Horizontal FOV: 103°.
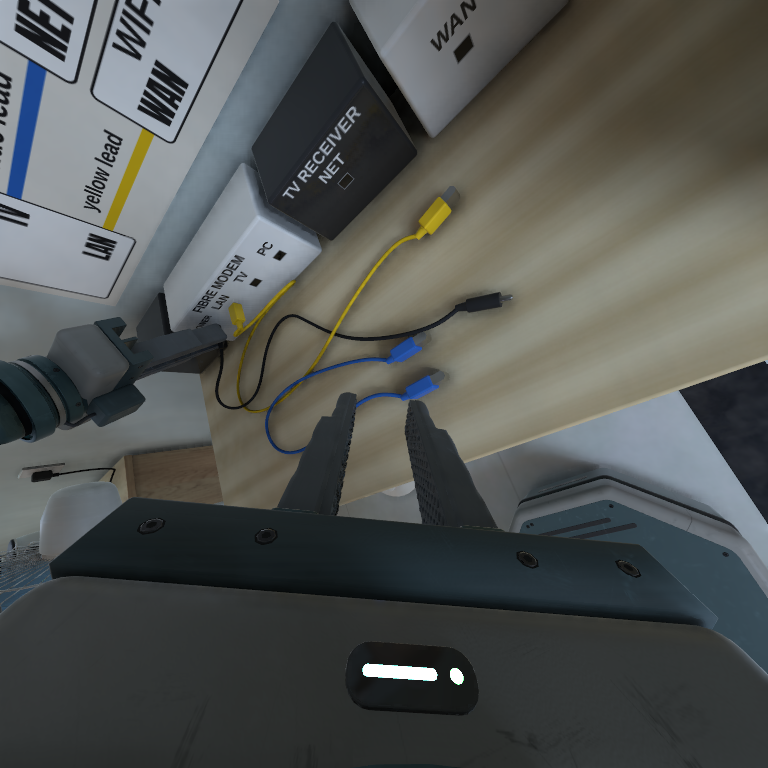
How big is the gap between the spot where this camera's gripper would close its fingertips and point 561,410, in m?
0.132

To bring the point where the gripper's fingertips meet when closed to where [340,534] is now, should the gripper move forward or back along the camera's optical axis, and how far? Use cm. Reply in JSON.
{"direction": "back", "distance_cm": 13.9}

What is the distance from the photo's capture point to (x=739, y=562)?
57.8 centimetres

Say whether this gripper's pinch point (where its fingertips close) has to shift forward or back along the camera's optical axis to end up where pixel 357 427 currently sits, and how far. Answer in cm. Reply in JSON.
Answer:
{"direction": "forward", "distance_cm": 12.1}

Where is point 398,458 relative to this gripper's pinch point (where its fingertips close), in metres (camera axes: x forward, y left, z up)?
(0.090, -0.016, -0.053)

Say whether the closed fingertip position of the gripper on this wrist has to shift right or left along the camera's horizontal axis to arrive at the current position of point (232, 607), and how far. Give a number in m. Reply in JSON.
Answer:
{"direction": "left", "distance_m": 0.023}

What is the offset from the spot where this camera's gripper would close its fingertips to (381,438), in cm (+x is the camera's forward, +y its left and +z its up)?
(10.2, 0.1, -3.6)

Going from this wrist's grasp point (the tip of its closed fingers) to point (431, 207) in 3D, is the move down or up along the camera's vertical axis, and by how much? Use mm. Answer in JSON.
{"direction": "up", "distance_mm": 177}

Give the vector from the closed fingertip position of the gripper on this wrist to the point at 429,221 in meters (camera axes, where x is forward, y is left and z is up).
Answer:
(0.063, -0.043, 0.165)

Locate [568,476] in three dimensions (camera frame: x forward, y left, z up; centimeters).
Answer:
(96.1, -58.7, -29.4)

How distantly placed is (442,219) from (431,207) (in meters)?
0.014

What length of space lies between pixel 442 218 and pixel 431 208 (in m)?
0.013

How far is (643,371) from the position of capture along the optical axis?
19.5 centimetres

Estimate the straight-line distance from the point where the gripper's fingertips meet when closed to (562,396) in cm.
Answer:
13.3

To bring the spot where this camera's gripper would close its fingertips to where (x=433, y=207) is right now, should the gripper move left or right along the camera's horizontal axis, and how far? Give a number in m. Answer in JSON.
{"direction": "right", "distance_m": 0.046}

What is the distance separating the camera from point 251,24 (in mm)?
240

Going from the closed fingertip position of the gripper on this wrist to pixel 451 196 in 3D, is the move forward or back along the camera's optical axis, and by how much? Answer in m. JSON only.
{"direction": "forward", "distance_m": 0.055}

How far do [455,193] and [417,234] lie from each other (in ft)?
0.147

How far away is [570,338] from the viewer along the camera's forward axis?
218mm

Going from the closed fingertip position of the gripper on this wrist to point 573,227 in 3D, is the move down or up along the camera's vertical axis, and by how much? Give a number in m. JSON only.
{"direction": "up", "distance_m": 0.134}
